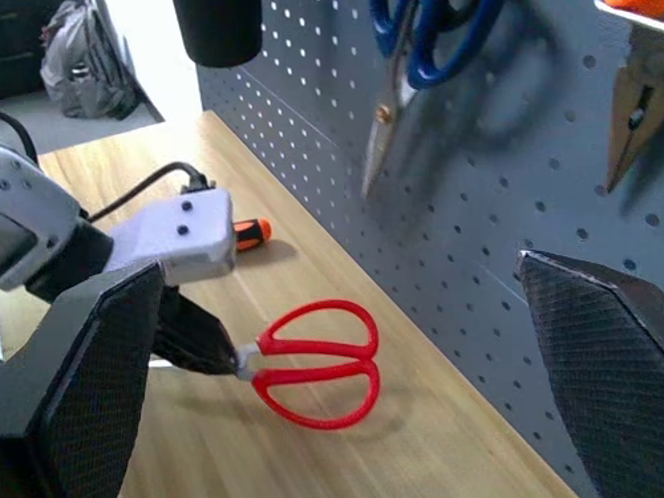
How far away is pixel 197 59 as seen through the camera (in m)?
0.390

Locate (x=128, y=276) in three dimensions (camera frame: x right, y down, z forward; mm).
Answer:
(-34, 5, 86)

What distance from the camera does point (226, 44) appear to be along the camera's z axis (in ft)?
1.235

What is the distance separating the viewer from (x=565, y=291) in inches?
3.60

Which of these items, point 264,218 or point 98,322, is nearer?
point 98,322

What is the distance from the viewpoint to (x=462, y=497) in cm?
31.3

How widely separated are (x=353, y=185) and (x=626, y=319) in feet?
1.176

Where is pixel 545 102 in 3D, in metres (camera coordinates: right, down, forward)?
(0.095, -0.066, 0.239)

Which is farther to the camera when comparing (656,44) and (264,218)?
(264,218)

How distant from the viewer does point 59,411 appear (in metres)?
0.060

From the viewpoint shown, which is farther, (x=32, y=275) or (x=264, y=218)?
(x=264, y=218)

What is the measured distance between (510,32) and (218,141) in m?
0.456

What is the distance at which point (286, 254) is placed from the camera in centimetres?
47.6

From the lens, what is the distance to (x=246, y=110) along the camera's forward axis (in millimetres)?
588

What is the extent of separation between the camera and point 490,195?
293mm

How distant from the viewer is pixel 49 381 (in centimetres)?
6.1

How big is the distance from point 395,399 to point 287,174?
0.886ft

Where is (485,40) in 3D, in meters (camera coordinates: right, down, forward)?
(0.072, -0.099, 0.250)

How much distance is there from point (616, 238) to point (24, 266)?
0.281 meters

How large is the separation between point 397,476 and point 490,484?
0.180 feet

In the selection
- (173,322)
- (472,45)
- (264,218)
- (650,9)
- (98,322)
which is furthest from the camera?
(264,218)

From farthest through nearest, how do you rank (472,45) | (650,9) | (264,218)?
(264,218) → (472,45) → (650,9)

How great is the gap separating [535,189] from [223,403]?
0.240 m
